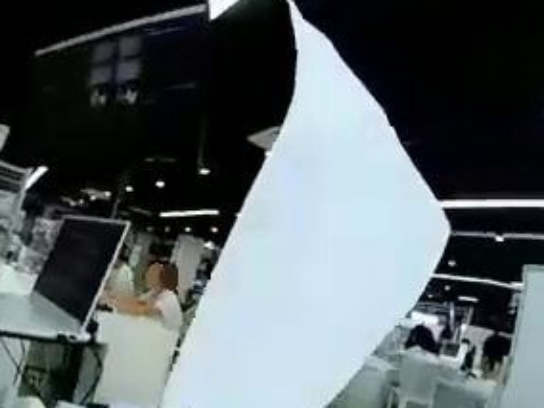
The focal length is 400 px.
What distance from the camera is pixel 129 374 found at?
6.557 ft

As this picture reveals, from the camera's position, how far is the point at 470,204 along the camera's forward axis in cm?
419.0

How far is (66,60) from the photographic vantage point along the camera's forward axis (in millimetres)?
905

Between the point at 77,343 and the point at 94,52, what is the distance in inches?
26.50

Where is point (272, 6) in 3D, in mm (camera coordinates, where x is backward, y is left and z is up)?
(-2594, -86, 1362)

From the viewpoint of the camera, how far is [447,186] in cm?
434.8

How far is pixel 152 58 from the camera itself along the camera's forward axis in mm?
788

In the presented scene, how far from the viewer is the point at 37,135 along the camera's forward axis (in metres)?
0.941

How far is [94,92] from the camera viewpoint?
2.796 feet

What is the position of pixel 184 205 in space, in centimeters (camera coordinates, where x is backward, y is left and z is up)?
(-560.8, 122.5, -2.5)

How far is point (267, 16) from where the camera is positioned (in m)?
2.698

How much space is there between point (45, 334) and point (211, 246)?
534.5 centimetres

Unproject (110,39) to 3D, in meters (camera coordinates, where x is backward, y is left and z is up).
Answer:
(-0.840, 0.354, 0.398)

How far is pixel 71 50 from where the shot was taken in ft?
2.936

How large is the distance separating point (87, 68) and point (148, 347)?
172.9 cm
